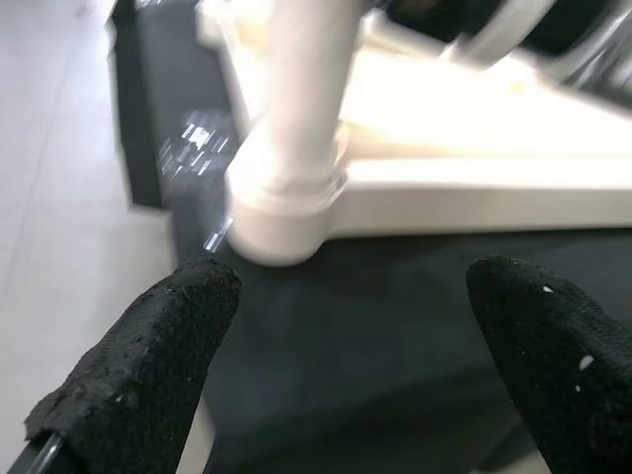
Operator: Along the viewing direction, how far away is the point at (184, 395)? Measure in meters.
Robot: Approx. 0.071 meters.
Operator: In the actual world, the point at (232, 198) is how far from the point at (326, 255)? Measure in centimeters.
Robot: Approx. 6.7 centimeters.
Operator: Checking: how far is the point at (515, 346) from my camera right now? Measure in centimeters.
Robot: Approx. 8.1 centimeters.
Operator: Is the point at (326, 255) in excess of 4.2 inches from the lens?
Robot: Yes.
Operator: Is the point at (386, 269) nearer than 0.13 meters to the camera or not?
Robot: No.
